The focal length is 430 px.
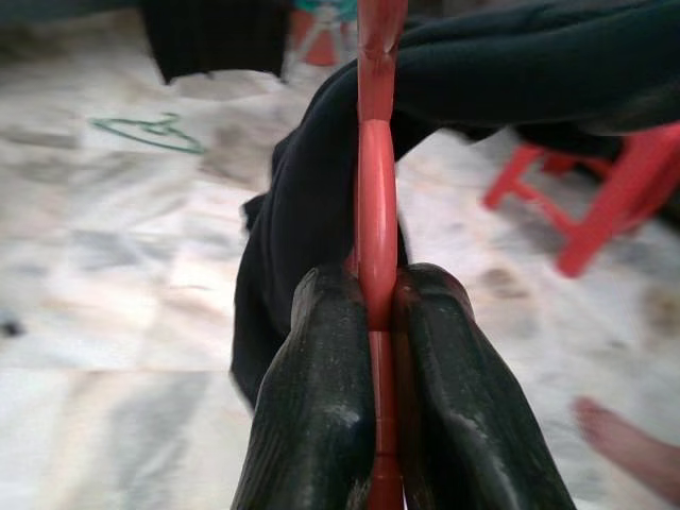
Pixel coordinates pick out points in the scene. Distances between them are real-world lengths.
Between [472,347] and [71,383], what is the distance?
89.2cm

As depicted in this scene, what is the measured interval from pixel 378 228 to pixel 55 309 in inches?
36.69

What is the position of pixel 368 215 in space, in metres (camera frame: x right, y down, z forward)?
(0.005, -0.009, 0.096)

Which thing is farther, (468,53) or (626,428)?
(626,428)

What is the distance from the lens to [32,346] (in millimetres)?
785

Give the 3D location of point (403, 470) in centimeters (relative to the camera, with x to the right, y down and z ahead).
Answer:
(1.0, 3.6, 7.0)

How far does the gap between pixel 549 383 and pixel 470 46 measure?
905 millimetres

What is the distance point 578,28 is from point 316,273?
8.3 centimetres

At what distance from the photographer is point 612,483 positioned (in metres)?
0.800

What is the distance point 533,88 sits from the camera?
10.3 centimetres

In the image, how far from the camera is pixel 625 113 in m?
0.106

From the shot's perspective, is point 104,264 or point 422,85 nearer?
point 422,85

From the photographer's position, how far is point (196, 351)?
814 mm

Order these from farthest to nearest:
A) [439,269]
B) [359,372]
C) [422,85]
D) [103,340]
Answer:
1. [103,340]
2. [422,85]
3. [439,269]
4. [359,372]

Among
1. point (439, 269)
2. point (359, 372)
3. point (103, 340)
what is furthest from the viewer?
point (103, 340)

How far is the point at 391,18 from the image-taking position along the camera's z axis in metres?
0.087

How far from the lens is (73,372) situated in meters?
0.771

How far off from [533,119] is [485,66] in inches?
0.74

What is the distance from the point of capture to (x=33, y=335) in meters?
0.795

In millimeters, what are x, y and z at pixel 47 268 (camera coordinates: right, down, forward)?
(-607, 31, 866)

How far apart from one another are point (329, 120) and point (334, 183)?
0.018 m

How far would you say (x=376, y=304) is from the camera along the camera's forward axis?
89mm

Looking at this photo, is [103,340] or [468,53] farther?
[103,340]
